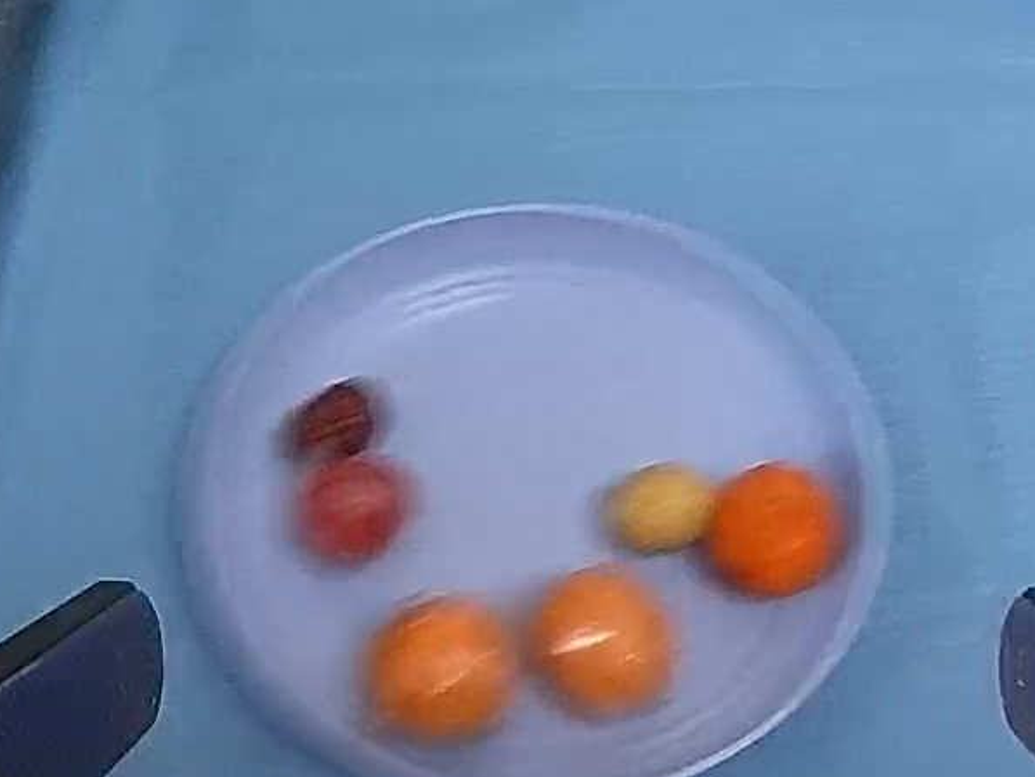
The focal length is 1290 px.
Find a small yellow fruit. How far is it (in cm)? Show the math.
Position in the image: (659, 507)
Edges: (607, 515), (713, 502)
Size in pixels = √((713 − 607)² + (515 − 502)²) = 107 px
Actual size ≈ 3.1 cm
Depth = focal length × actual size / size in pixels = 1290 × 3.1 / 107 = 37.4 cm
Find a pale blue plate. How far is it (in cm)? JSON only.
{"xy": [534, 351], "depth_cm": 41.6}
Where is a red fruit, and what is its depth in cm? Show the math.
Position in the image: (351, 500)
Edges: (297, 510), (408, 510)
Size in pixels = 408 − 297 = 111 px
Actual size ≈ 3.2 cm
Depth = focal length × actual size / size in pixels = 1290 × 3.2 / 111 = 37.2 cm
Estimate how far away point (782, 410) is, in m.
0.401
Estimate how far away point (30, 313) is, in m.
0.418
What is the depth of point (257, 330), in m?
0.394
